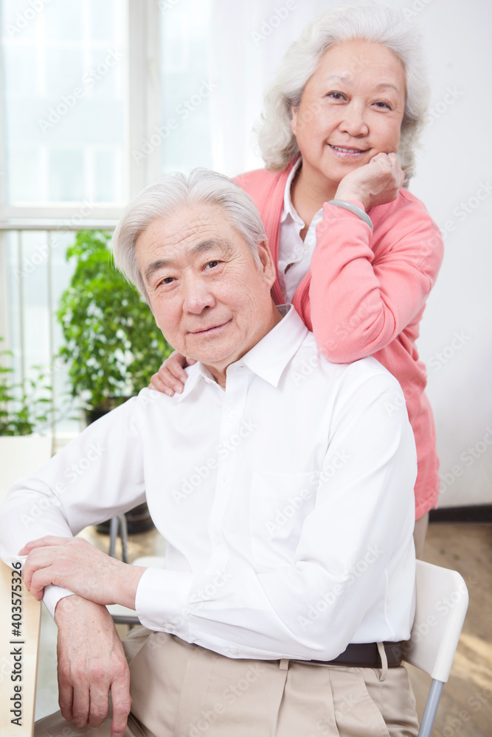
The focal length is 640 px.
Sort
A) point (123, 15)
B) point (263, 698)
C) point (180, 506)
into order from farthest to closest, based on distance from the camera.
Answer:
point (123, 15) → point (180, 506) → point (263, 698)

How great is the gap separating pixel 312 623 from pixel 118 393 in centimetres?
231

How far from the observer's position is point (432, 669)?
1.04 metres

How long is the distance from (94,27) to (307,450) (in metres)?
3.18

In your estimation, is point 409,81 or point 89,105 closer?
point 409,81

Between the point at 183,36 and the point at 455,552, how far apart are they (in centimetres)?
301

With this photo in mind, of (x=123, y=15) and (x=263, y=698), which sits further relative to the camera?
(x=123, y=15)

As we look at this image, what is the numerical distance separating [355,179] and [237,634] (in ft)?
2.68

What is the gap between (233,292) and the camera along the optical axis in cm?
113

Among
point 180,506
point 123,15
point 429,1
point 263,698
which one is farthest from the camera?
point 123,15

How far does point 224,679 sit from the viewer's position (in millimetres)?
1015

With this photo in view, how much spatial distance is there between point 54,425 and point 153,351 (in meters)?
0.97

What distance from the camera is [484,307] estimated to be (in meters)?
3.04

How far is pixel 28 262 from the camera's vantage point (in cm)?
360

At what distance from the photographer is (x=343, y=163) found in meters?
1.26

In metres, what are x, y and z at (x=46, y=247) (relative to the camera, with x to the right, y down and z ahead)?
(-1.12, -0.68, 3.59)

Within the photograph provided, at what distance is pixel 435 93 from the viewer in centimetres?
286

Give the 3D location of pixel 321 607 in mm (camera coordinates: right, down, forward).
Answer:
(109, 347, 923)

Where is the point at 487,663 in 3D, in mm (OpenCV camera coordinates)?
(833, 1017, 2191)

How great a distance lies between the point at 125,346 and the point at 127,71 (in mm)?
1586

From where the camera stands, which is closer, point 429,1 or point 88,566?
point 88,566

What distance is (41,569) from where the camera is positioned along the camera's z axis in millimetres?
1024

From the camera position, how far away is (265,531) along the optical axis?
1.08 metres
